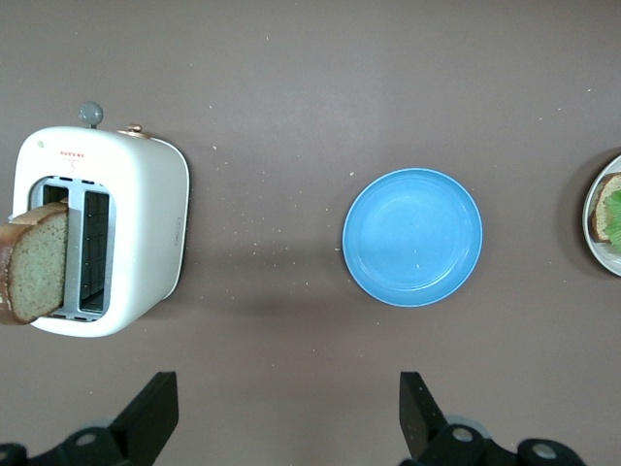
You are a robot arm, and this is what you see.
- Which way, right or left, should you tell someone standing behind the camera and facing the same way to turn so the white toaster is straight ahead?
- left
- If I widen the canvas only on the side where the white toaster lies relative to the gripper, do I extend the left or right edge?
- left
